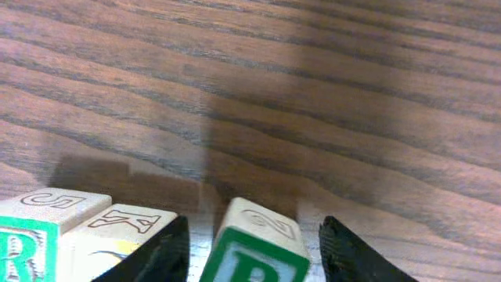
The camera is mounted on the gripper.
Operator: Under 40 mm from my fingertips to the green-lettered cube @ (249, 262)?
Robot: yes
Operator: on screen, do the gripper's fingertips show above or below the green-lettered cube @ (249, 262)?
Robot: above
